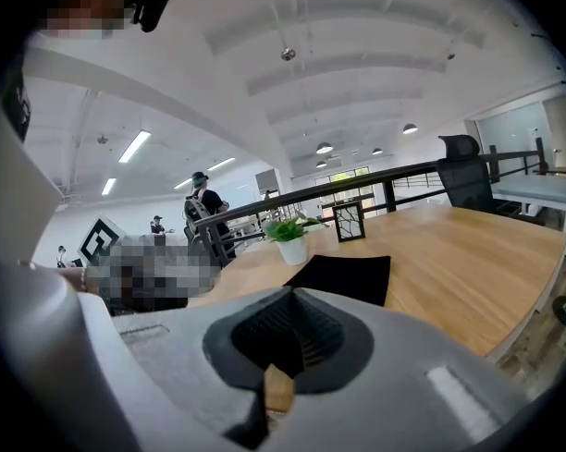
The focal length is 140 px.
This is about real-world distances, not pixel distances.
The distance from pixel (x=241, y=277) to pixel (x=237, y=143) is 2443 mm.
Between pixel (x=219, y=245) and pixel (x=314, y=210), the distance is 5849 mm.
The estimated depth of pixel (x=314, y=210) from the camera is 6570 mm.
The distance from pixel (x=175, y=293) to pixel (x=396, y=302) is 346 mm.
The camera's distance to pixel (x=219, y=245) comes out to 1192 mm.
